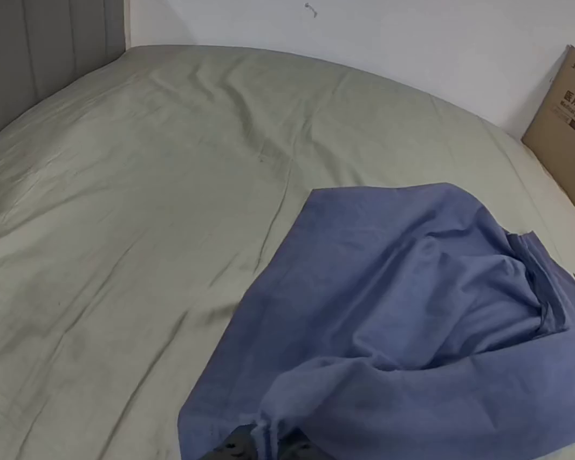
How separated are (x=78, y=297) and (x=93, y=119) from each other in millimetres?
355

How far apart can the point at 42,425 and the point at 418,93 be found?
44.15 inches

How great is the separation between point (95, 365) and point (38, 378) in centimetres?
4.7

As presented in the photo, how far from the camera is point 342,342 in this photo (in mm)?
195

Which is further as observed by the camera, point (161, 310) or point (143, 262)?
point (143, 262)

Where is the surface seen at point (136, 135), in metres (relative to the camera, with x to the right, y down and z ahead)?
(-0.204, -0.140, 0.386)

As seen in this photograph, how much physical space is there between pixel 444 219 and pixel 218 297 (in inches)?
10.60

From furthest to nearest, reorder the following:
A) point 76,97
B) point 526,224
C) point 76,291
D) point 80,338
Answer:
point 76,97 → point 526,224 → point 76,291 → point 80,338

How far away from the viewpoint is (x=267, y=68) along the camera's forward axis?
2.341 feet

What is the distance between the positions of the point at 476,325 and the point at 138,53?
1.045m

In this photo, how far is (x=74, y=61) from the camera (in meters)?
0.586

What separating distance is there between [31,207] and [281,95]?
46.4 cm

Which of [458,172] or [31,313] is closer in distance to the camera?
[31,313]

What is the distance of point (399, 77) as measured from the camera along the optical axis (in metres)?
0.957

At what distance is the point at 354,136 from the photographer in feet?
1.596

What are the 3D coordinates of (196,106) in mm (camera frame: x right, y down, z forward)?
(-145, -210, 475)

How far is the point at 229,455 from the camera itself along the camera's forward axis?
0.072 meters

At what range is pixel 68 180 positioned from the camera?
0.990ft

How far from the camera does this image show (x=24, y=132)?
1.273 feet

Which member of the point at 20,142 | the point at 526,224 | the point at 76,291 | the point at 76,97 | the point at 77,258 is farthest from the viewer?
the point at 76,97

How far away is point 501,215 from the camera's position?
43.7 cm

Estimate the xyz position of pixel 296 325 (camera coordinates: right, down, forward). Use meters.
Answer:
(0.007, 0.066, 0.204)

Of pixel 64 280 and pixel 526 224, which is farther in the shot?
pixel 526 224
